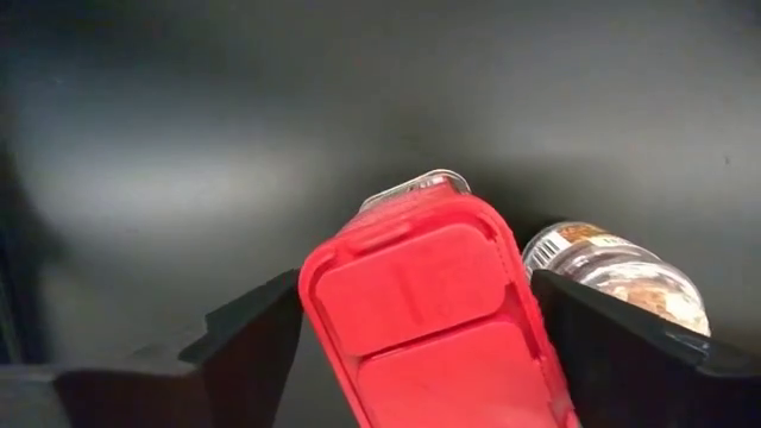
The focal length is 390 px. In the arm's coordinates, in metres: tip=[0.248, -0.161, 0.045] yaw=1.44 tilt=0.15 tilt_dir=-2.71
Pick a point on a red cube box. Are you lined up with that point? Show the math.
Red cube box: pixel (416, 299)
Where the gripper would land: (419, 284)
Error right in the image: about 0.000 m
Error up in the image: about 0.009 m, after correcting for the viewing angle (in raw pixels, the point is below the landing spot)
Image right, in the arm's axes = (cos(yaw), sin(yaw)) = (cos(1.44), sin(1.44)) = (0.130, 0.991)
Image up, in the arm's axes = (-sin(yaw), cos(yaw)) = (-0.991, 0.130)
Move = error right * image right + error up * image up = 0.000 * (0.130, 0.991) + 0.009 * (-0.991, 0.130) = (-0.009, 0.001) m
Goal = tip + move = (0.248, -0.161) + (-0.009, 0.001) = (0.239, -0.160) m
Length of the move = sqrt((-0.009)^2 + 0.001^2) = 0.009 m
Lined up (within 0.02 m)? 0.009 < 0.02, so yes
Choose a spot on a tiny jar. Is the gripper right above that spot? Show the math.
Tiny jar: pixel (618, 268)
Where the gripper would land: (419, 284)
Error right in the image: about 0.055 m
Error up in the image: about 0.005 m
Image right, in the arm's axes = (cos(yaw), sin(yaw)) = (cos(1.44), sin(1.44)) = (0.130, 0.991)
Image up, in the arm's axes = (-sin(yaw), cos(yaw)) = (-0.991, 0.130)
Move = error right * image right + error up * image up = 0.055 * (0.130, 0.991) + 0.005 * (-0.991, 0.130) = (0.002, 0.055) m
Goal = tip + move = (0.248, -0.161) + (0.002, 0.055) = (0.250, -0.106) m
Length of the move = sqrt(0.002^2 + 0.055^2) = 0.055 m
Lined up (within 0.02 m)? 0.055 >= 0.02, so no
